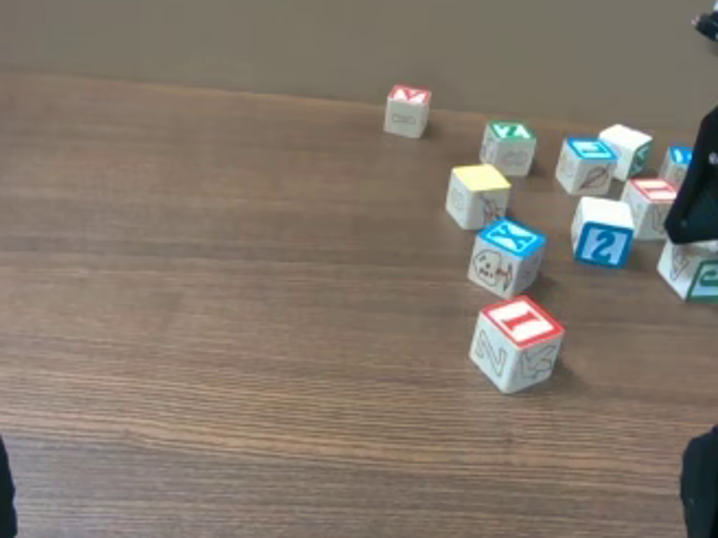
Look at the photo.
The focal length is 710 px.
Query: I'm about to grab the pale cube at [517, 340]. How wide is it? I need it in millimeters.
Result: Just about 46 millimeters.
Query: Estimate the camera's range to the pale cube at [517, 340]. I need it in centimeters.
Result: Roughly 32.4 centimeters from the viewpoint.
